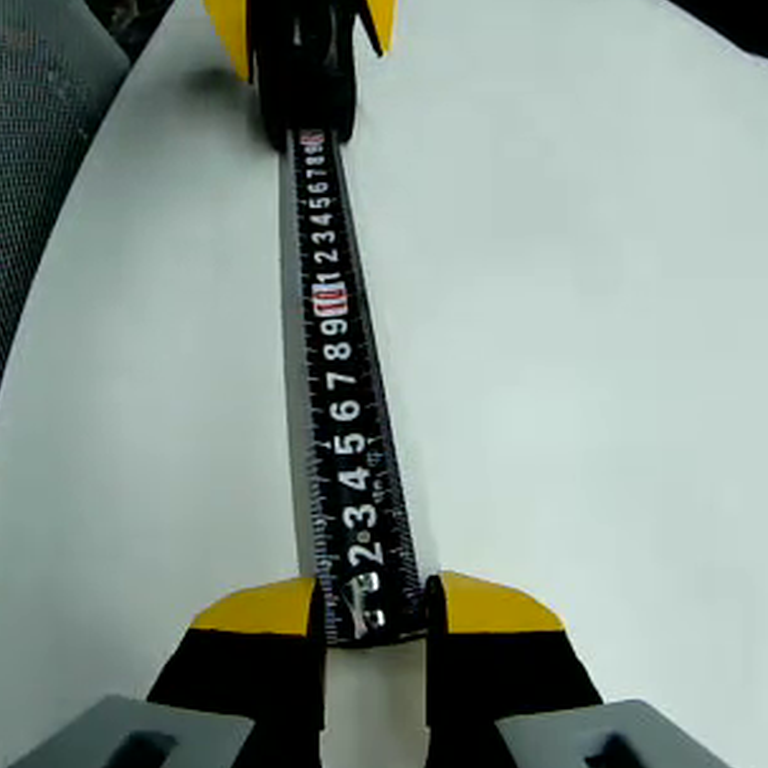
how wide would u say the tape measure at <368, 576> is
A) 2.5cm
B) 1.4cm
A
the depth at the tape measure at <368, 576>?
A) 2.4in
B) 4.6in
B
